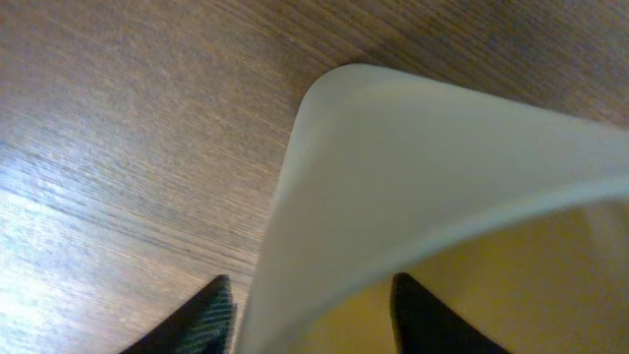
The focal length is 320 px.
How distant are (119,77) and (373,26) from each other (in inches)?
5.81

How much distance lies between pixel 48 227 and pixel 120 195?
6.1 centimetres

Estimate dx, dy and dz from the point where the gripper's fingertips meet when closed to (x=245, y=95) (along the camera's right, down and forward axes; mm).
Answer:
(-40, -82, 93)

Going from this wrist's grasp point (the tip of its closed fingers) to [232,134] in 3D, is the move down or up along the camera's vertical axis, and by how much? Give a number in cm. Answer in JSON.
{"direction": "up", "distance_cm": 6.1}

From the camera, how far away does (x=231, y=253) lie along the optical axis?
23.3cm

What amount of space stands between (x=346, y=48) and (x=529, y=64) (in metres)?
0.108

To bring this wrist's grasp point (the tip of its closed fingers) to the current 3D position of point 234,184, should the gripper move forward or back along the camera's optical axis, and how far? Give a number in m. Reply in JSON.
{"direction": "forward", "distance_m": 0.116}

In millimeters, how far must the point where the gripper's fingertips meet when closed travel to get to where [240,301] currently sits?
178

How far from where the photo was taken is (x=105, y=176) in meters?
0.206

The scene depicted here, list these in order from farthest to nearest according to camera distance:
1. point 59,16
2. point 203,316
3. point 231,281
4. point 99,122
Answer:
point 231,281
point 99,122
point 59,16
point 203,316

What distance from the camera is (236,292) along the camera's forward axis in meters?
0.247

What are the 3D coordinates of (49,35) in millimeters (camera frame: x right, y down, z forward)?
(-146, -78, 173)

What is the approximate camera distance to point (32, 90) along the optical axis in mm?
184

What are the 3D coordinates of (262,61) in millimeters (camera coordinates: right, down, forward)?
(-30, -66, 181)

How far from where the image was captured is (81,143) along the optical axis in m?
0.197

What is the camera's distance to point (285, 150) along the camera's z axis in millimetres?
202

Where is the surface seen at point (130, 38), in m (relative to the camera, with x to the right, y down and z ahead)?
(-0.102, -0.077, 0.174)

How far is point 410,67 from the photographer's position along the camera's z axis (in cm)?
18.4

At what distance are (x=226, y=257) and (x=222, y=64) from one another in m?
0.134

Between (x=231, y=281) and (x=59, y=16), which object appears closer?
(x=59, y=16)

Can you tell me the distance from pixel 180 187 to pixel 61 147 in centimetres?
7.5

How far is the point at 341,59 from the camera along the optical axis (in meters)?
0.181

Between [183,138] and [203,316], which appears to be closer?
[203,316]

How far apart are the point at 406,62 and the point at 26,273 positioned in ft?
1.006

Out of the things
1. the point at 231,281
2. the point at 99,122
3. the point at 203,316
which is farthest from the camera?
the point at 231,281

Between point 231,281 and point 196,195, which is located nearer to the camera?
point 196,195

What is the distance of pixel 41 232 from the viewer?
0.729 ft
